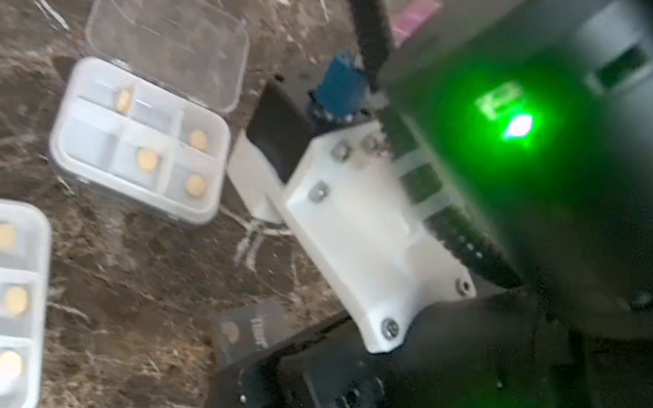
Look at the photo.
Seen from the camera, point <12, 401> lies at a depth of 20.6 centimetres.
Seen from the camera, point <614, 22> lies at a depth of 9.3 centimetres.
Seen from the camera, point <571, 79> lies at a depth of 9.6 centimetres.
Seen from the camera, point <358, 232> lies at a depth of 17.7 centimetres.
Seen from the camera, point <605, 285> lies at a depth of 11.1 centimetres.
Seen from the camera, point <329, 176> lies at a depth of 17.4 centimetres.
